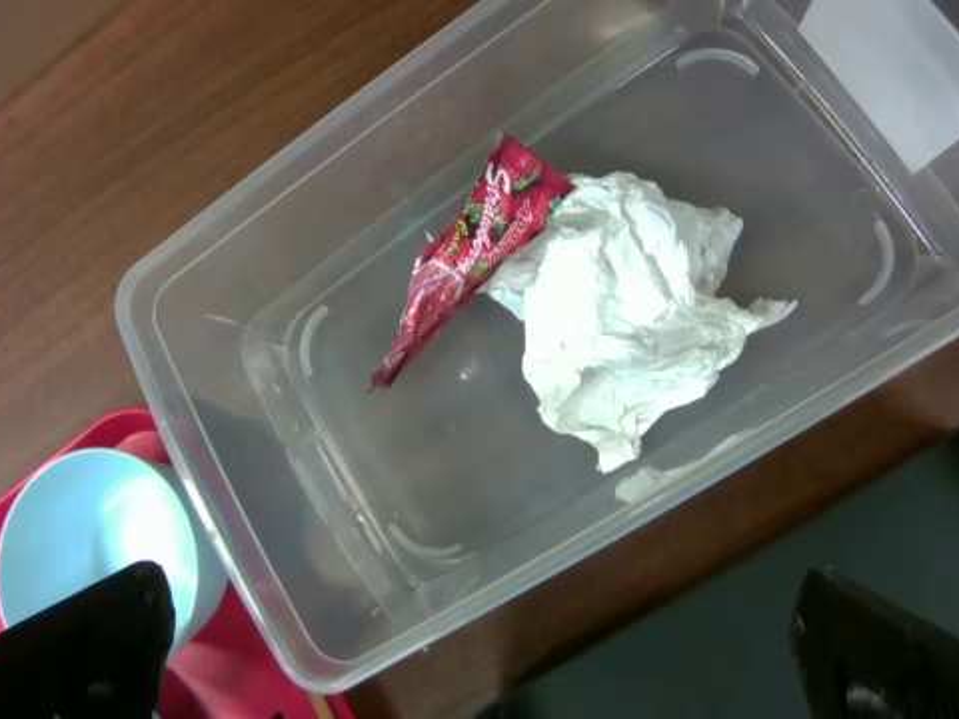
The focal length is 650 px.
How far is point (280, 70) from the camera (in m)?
0.378
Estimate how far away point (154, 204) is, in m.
0.388
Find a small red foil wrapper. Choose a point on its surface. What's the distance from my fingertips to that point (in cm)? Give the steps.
Where the fingertips would meet: at (480, 595), depth: about 9.5 cm
Small red foil wrapper: at (520, 188), depth: about 29.5 cm
Ahead = object depth - fingertip depth = 29.5 - 9.5 = 20.0 cm
Right of the fingertips: about 1.8 cm
Down from the fingertips: about -11.2 cm
Straight-line distance = sqrt(ahead^2 + right^2 + down^2) = sqrt(20.0^2 + 1.8^2 + (-11.2)^2) = 23.0 cm
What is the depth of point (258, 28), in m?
0.384
